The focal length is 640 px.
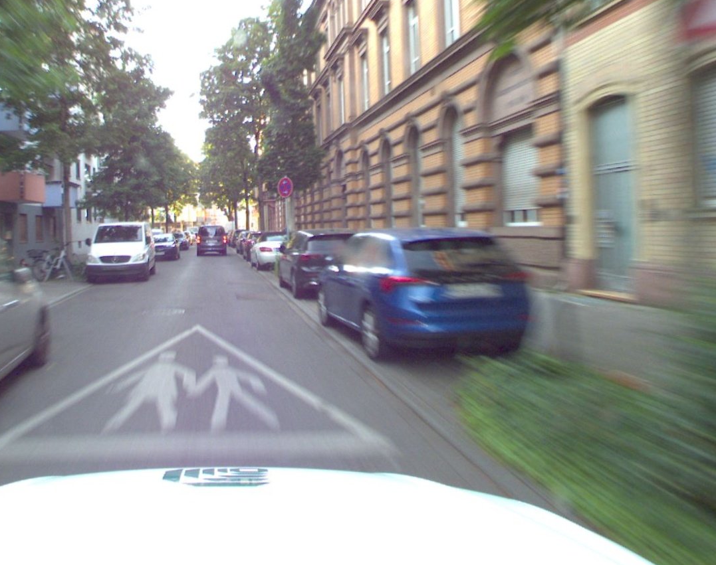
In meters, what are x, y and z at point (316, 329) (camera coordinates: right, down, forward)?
(-0.72, 0.69, 9.81)

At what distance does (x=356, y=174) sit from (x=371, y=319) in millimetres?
21867

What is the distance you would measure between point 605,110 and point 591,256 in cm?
248

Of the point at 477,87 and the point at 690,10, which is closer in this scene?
the point at 690,10

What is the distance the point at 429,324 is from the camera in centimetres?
695

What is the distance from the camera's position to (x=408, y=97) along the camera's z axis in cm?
2126

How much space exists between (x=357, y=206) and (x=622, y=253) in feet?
58.7

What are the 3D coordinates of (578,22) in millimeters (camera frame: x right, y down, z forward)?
(1601, -1985, 5316)

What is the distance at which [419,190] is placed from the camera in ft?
71.9

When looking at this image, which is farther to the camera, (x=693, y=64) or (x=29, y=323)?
(x=693, y=64)

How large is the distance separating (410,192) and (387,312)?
15.3 m

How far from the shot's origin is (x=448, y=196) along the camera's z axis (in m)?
18.9

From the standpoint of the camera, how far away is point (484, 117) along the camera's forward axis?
16255 mm

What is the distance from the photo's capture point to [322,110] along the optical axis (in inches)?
1454

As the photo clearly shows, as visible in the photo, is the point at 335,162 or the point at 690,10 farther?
the point at 335,162

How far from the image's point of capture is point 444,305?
709 cm

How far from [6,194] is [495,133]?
17803mm

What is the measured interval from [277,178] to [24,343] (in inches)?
575

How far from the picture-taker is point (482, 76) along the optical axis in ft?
51.5

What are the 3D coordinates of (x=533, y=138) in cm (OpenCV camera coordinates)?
(325, -285, 1368)

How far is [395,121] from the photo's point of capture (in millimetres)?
22900

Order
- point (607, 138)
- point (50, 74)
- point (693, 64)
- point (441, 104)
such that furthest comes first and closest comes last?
1. point (441, 104)
2. point (607, 138)
3. point (693, 64)
4. point (50, 74)

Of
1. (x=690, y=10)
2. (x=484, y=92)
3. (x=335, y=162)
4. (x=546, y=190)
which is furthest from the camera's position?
(x=335, y=162)
